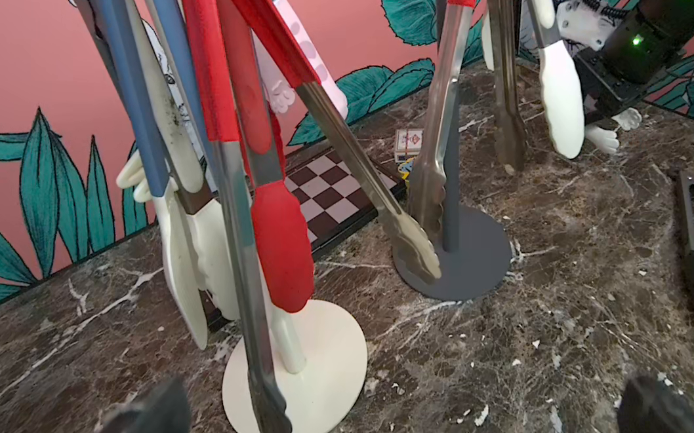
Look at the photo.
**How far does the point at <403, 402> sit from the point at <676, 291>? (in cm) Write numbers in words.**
thirty centimetres

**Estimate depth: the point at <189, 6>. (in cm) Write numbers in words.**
nineteen centimetres

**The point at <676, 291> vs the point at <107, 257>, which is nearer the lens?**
the point at <676, 291>

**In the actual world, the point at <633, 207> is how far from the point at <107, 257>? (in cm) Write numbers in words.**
sixty-eight centimetres

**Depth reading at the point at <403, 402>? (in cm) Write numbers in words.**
forty-two centimetres

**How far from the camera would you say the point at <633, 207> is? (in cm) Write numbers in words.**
fifty-two centimetres

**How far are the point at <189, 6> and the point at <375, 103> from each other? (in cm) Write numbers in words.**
sixty-seven centimetres

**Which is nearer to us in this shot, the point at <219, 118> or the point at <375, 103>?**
the point at <219, 118>

